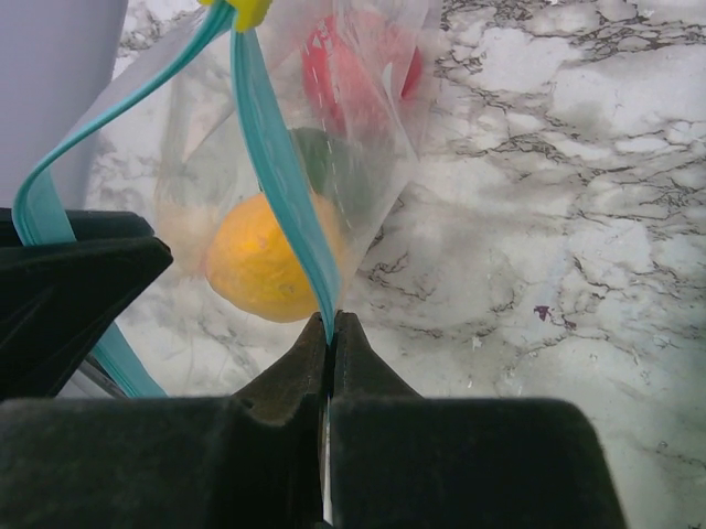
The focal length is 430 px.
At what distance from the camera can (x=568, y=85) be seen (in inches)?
10.31

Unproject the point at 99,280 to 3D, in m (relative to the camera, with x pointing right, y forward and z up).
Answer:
(-0.082, 0.136, -0.004)

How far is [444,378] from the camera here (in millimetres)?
293

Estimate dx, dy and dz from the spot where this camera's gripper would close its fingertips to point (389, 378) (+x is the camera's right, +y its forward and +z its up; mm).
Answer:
(13, -61, -3)

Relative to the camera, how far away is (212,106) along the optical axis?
0.408m

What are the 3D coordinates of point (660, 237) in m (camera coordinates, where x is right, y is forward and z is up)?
(0.168, 0.236, 0.017)

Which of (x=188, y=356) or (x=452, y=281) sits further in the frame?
(x=188, y=356)

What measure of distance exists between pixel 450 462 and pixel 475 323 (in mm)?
265

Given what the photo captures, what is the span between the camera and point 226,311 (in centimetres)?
39.3

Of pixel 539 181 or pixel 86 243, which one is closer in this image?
pixel 86 243

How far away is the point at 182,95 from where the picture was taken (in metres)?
0.427

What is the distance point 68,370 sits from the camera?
13.6cm

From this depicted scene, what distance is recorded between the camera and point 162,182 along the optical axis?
44.1 centimetres

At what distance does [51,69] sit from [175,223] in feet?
0.863

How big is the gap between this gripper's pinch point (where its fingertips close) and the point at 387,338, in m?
0.170

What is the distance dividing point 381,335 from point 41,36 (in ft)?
1.670

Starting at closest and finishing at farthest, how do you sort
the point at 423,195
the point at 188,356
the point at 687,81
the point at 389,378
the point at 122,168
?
the point at 389,378 < the point at 687,81 < the point at 423,195 < the point at 188,356 < the point at 122,168

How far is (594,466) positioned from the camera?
0.030 metres

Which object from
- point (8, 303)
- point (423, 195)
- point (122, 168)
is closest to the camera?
point (8, 303)

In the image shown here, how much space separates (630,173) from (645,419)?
0.138 m

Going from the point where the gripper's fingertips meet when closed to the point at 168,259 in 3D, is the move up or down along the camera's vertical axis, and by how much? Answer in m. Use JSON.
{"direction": "up", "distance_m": 0.022}

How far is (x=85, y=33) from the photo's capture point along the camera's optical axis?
0.511 m

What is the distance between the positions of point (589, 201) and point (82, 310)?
260mm

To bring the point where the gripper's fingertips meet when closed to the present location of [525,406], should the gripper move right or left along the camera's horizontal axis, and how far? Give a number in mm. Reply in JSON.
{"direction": "right", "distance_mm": 19}

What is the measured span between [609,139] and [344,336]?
22.2cm

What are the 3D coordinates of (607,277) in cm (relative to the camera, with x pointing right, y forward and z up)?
(14.5, 24.8, -0.5)
